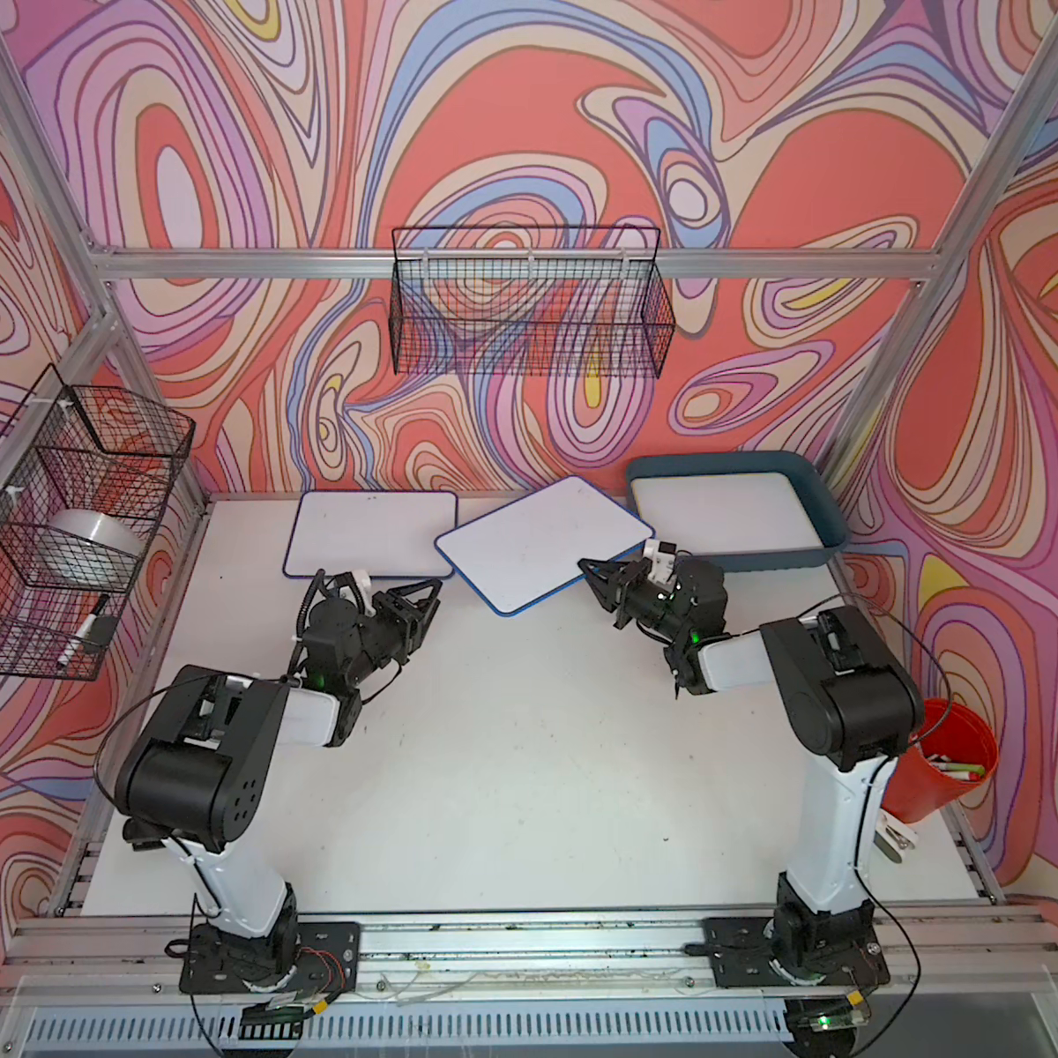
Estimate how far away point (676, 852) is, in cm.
82.9
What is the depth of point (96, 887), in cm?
81.2
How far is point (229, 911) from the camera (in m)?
0.594
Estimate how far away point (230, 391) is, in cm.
108.8
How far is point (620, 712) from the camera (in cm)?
95.5
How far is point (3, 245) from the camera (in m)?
0.764
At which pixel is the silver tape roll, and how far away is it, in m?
(100, 548), 0.708 m
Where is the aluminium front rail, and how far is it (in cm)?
(49, 963), 75.9 cm
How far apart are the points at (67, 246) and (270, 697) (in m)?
0.735
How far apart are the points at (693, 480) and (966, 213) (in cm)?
53.0
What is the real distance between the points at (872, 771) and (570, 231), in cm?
76.1
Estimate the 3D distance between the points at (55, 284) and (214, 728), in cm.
68.2
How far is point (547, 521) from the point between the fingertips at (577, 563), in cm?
12.2
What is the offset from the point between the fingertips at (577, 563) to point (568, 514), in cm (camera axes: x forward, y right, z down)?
10.0, 0.1, -8.1
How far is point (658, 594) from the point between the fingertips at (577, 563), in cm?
13.6
